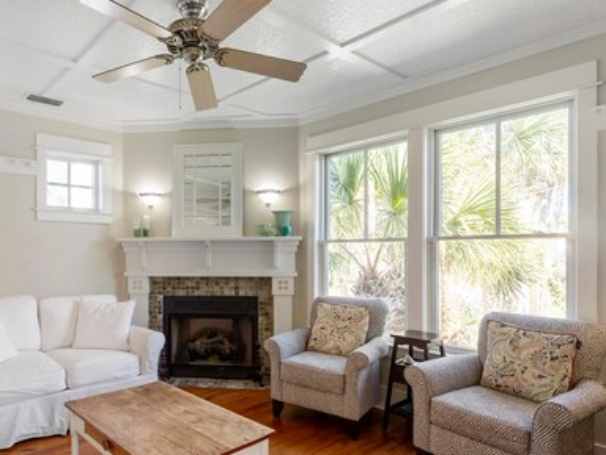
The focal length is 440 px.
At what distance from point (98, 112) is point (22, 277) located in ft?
5.69

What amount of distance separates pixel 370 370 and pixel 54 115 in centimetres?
360

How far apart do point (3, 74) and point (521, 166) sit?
12.7 feet

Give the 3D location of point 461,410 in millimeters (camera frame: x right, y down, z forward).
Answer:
(842, 1008, 2501)

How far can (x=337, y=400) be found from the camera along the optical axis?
3089 mm

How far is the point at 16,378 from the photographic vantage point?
259 cm

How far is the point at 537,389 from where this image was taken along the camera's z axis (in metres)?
2.66

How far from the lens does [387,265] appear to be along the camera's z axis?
3981 millimetres

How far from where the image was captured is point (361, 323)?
3.53 metres

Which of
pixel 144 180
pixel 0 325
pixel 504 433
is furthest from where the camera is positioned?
pixel 144 180

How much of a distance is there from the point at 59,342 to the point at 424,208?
324 cm

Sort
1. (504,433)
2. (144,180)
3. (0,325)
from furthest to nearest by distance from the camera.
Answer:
(144,180) > (0,325) > (504,433)

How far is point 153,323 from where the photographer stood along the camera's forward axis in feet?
13.8

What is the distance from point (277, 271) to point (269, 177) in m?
0.96

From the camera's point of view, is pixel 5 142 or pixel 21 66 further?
pixel 5 142

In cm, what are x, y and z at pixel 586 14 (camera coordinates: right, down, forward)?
(157, -120, 296)

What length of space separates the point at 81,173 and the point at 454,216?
3439 mm

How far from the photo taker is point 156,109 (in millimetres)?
4041

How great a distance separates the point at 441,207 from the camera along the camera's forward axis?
3755mm

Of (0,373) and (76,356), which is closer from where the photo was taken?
(0,373)

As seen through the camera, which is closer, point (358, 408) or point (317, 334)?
point (358, 408)

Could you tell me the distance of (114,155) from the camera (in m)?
4.30

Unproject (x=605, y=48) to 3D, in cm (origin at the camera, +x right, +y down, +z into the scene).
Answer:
(172, -103, 304)
